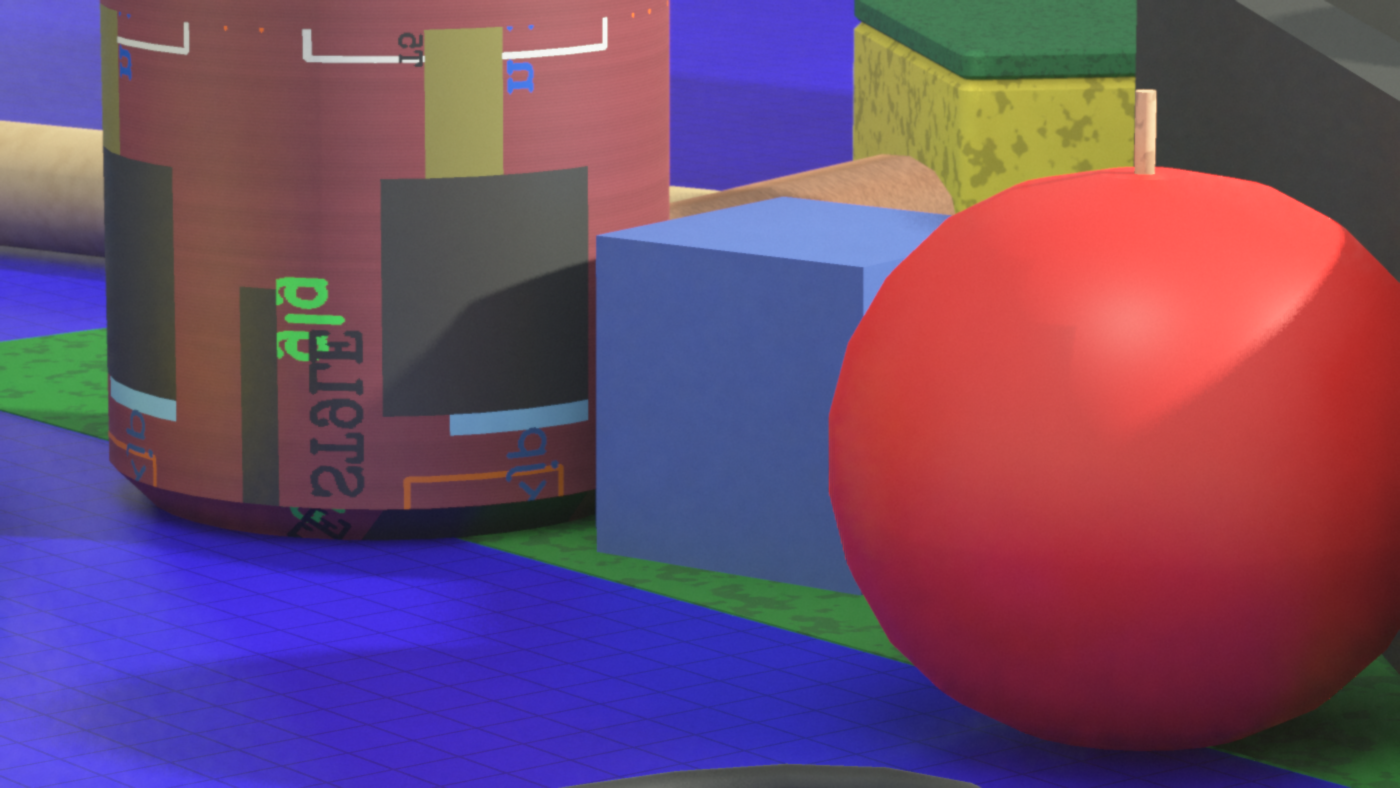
| the spot at pixel (318,540) range from camera | 73.3cm |
| the spot at pixel (822,120) range from camera | 119.0cm |
| the spot at pixel (1244,262) range from camera | 58.7cm |
| the spot at pixel (1178,558) range from camera | 57.9cm |
